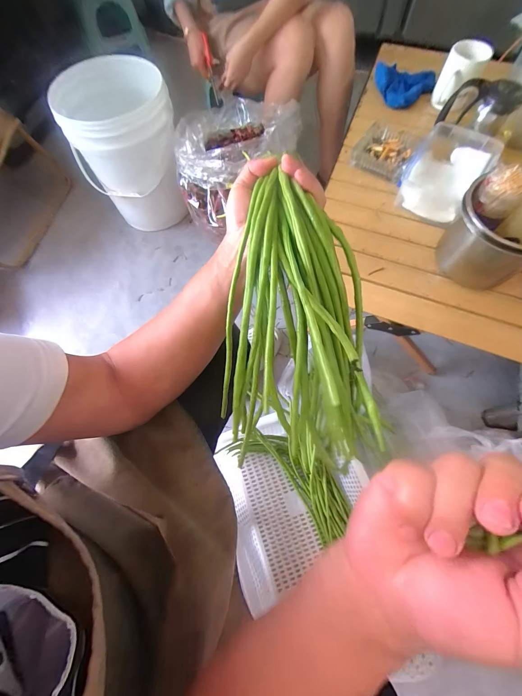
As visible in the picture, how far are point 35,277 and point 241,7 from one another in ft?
3.422

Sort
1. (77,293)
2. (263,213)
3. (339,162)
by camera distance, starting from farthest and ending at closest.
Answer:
(77,293) > (339,162) > (263,213)

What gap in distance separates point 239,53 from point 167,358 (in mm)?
868

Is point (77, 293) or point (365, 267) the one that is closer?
point (365, 267)

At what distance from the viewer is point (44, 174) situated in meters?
1.190

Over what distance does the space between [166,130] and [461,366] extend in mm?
1102

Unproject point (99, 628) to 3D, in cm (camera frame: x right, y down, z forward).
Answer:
(-9.2, 16.0, 16.2)

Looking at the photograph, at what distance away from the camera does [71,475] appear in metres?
0.341

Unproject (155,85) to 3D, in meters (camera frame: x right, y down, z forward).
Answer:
(-0.298, -0.744, 0.804)

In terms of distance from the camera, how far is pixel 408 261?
549 millimetres

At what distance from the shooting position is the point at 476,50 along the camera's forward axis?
0.620 m

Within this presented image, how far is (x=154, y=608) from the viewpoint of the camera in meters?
0.289

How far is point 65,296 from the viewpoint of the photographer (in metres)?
1.055

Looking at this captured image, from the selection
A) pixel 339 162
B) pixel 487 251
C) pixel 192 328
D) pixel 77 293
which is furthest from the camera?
pixel 77 293

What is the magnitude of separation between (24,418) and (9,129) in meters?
1.388

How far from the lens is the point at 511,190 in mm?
422

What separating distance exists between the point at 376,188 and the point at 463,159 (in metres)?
0.191

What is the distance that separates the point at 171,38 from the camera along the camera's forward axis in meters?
1.419

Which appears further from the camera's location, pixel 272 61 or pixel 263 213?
pixel 272 61

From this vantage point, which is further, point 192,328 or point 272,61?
point 272,61

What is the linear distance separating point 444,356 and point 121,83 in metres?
1.263

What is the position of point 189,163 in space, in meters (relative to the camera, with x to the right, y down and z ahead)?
(-0.174, -0.447, 0.689)

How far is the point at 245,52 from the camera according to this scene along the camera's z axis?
722mm
